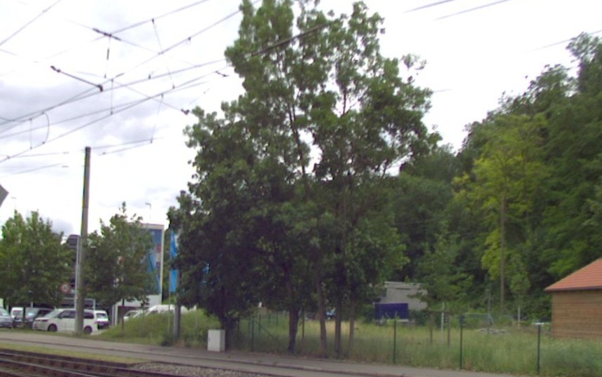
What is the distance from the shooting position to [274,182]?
92.9 feet

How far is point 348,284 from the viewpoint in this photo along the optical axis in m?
28.6

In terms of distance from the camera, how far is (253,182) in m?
25.2

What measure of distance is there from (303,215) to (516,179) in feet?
215

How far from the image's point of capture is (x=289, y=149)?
27476 millimetres

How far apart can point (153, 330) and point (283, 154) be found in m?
17.1

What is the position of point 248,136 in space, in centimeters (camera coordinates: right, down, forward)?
(-223, -209, 2947)

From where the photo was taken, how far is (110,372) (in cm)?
1743

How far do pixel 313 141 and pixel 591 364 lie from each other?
11.6 metres

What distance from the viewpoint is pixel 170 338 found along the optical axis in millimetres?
33962

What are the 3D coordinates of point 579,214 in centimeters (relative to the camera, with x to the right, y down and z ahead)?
(2480, 257, 6820)

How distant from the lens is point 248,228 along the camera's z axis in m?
28.4

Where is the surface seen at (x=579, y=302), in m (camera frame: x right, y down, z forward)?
(14.11, 5.80, 38.11)

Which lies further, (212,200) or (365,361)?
(212,200)

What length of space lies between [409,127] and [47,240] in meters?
30.4

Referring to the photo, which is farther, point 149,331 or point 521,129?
point 521,129

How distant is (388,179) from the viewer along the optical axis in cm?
2812

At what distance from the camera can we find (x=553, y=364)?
75.9 feet

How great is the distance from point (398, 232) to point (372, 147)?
3729mm

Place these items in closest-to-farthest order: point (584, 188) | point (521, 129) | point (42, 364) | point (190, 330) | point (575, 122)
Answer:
1. point (42, 364)
2. point (190, 330)
3. point (584, 188)
4. point (575, 122)
5. point (521, 129)

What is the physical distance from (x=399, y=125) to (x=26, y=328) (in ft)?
106

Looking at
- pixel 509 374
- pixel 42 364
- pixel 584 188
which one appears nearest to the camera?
pixel 42 364

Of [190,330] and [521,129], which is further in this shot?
[521,129]
